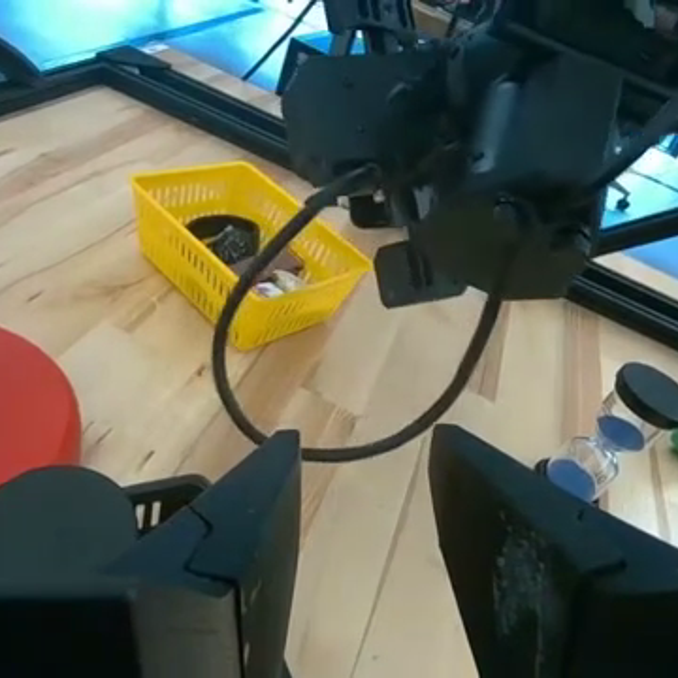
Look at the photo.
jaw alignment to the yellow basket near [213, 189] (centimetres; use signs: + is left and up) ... +9.3, +0.6
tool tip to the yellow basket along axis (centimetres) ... 39.9
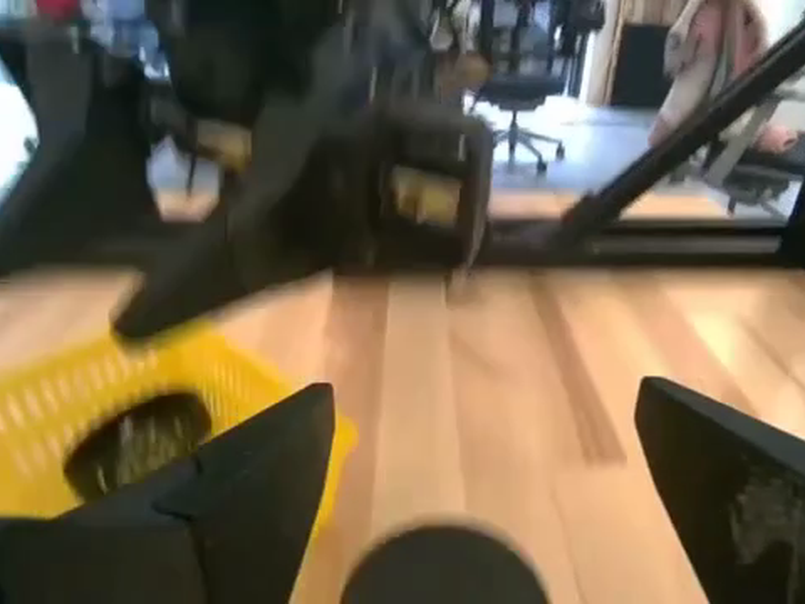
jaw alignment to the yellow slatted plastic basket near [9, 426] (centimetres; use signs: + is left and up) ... +20.9, -8.0
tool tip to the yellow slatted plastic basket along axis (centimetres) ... 11.5
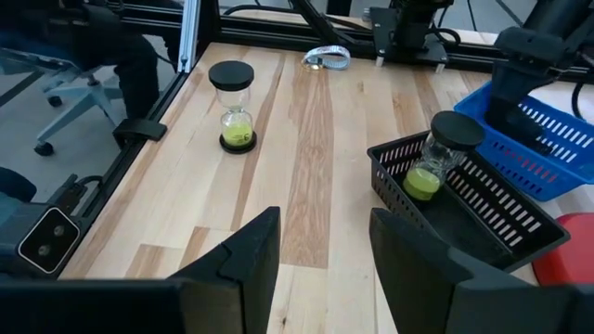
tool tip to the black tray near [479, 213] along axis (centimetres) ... 18.9
